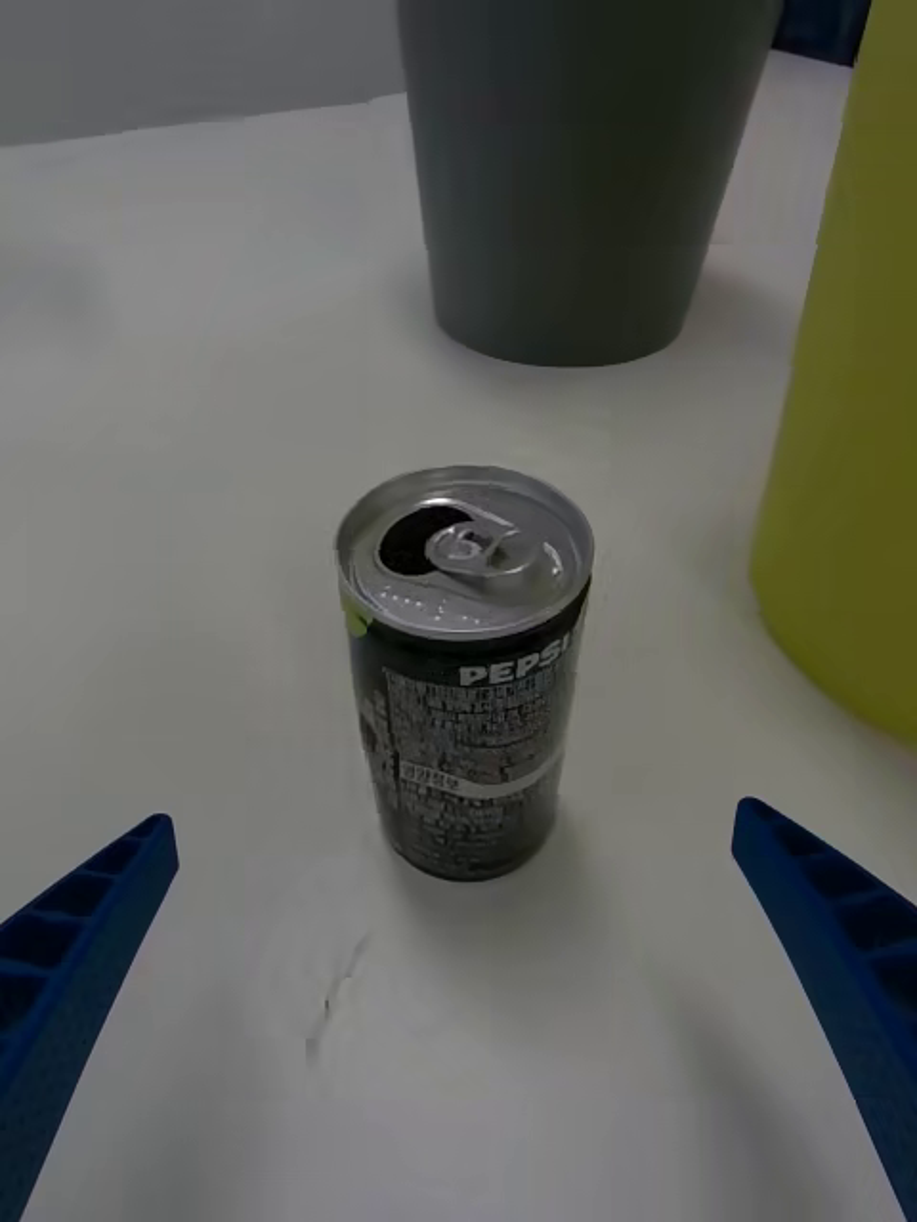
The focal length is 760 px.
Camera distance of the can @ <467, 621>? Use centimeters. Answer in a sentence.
The camera sees the can @ <467, 621> at a depth of 14 cm.
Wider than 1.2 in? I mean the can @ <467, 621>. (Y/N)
Y.
